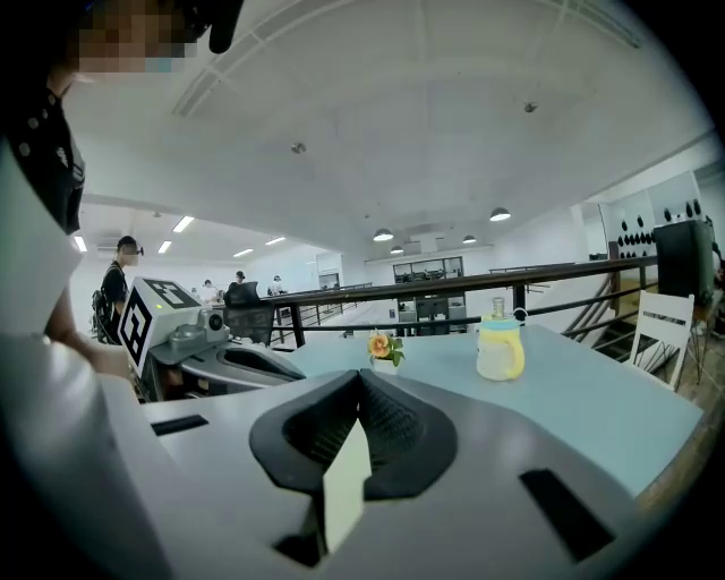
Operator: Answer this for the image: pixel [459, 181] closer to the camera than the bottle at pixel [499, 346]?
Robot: no
